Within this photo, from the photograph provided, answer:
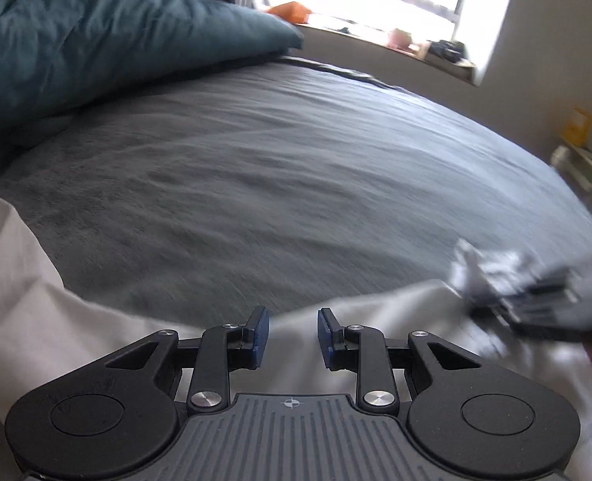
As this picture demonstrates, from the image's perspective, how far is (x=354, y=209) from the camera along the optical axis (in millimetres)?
298

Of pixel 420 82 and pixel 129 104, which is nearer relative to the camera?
pixel 129 104

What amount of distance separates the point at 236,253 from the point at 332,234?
89mm

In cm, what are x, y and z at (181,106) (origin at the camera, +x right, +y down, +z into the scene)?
(-18.3, -21.8, 41.5)

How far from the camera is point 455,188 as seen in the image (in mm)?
390

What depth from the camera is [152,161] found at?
0.297m

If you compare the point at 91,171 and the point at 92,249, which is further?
the point at 91,171

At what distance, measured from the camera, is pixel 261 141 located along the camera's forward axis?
36.6 centimetres

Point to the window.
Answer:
[374, 12]

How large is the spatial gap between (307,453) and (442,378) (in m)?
0.041

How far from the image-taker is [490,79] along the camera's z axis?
117.0 cm

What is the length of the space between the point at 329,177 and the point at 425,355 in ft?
0.902

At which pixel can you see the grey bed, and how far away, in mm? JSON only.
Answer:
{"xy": [291, 192], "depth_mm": 297}

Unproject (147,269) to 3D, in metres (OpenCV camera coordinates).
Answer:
(-0.111, 0.021, 0.199)

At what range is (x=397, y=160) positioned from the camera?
1.342 feet

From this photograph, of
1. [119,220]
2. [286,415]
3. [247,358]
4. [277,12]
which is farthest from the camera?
[277,12]

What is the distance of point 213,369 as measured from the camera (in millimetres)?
72

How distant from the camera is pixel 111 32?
297mm

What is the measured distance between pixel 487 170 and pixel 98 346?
663mm
